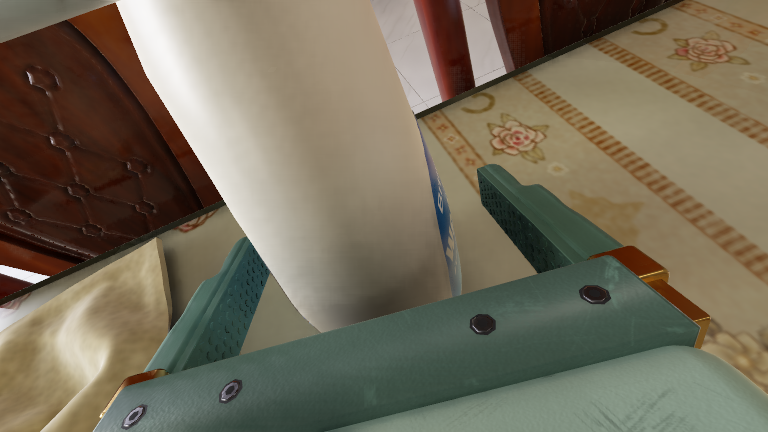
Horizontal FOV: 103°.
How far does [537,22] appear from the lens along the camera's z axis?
1.014 ft

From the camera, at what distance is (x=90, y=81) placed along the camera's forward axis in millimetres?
245

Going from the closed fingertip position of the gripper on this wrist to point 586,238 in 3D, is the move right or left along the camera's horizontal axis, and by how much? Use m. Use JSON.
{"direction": "right", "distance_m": 0.063}

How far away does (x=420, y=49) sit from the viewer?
171.8cm

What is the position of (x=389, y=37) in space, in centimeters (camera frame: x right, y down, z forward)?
(3.3, -107.3, 185.3)

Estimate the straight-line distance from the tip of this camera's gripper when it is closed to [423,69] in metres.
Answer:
1.665

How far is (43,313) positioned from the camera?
240mm

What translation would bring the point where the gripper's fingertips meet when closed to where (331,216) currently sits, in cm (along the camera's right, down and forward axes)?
(-0.2, -0.1, -9.6)

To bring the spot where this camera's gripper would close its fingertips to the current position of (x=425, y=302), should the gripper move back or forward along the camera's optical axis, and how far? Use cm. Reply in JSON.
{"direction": "back", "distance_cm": 6.5}

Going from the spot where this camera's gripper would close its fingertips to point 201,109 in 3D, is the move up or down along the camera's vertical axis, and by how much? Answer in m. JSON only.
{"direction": "up", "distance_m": 0.017}

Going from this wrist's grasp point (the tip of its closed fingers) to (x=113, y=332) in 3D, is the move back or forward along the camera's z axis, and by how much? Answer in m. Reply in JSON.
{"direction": "forward", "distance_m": 0.044}

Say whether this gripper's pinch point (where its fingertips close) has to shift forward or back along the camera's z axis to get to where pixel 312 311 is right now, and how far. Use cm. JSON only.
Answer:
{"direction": "back", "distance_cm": 7.1}

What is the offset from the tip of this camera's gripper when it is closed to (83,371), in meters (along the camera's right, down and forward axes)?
(-0.189, 0.100, 0.049)

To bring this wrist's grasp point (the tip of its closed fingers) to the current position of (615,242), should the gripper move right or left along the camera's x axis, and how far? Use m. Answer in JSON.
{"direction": "right", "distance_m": 0.069}

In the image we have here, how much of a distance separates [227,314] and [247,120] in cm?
9.1

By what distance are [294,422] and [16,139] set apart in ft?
1.198

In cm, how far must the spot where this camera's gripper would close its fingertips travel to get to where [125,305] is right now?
20.6

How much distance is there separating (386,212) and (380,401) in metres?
0.033

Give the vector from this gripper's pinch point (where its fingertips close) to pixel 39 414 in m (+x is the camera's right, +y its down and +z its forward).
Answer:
(-0.206, 0.122, 0.039)

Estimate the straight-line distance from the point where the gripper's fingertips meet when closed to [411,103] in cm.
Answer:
145.1
